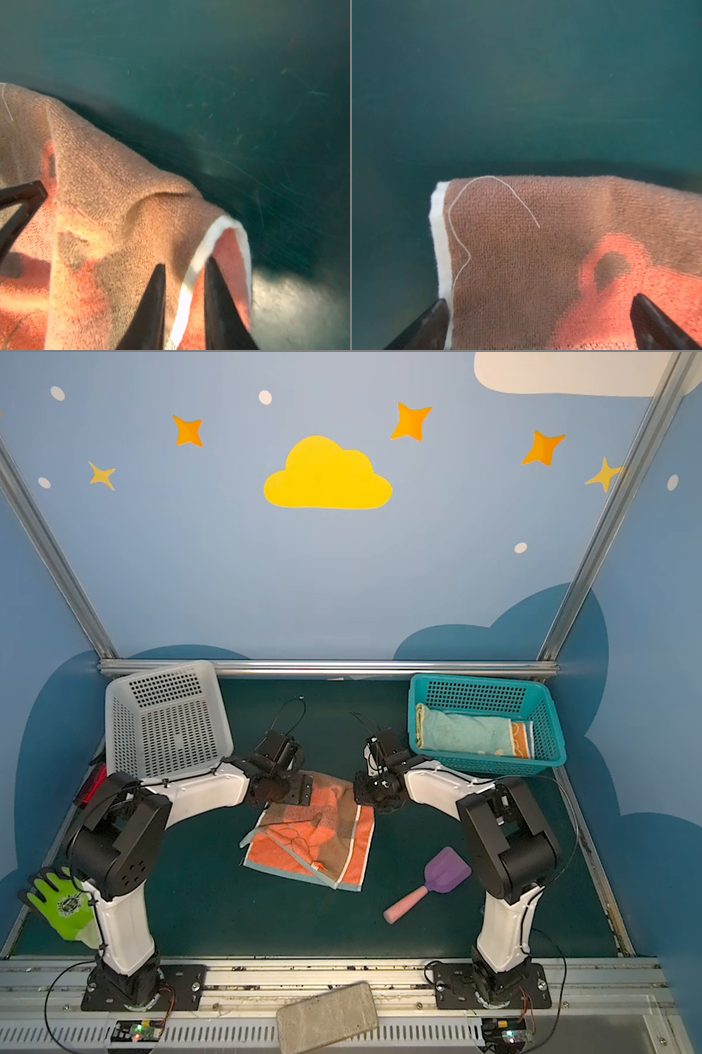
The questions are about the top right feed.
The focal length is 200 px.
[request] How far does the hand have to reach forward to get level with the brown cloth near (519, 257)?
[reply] 15 millimeters
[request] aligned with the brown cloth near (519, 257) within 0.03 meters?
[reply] yes
